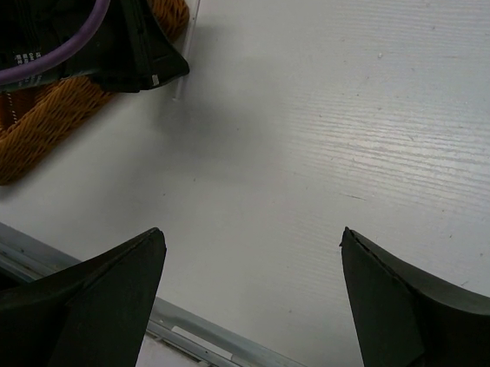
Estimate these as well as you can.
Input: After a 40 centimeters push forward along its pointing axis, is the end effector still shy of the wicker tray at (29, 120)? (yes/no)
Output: No
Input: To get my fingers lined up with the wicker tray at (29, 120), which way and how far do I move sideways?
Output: Left 272 millimeters
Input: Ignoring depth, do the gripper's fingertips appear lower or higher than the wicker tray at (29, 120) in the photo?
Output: Lower
